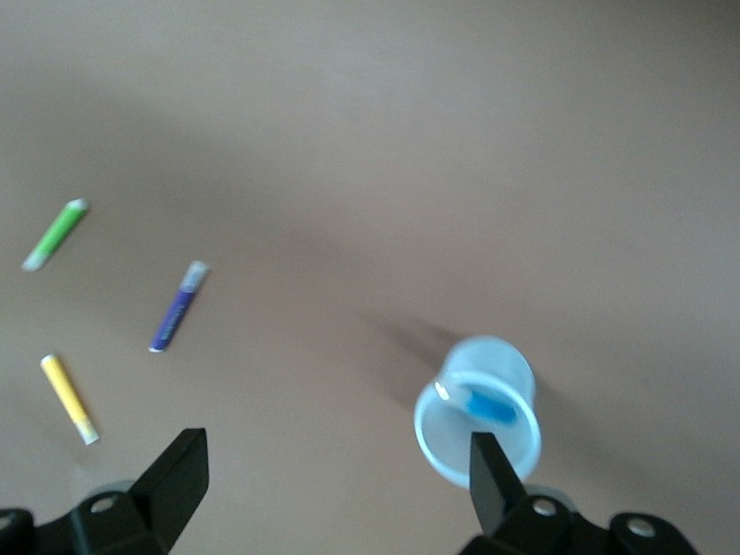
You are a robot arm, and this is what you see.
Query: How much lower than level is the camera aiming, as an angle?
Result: 68°
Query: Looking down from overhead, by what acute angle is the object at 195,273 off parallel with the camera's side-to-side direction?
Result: 59°
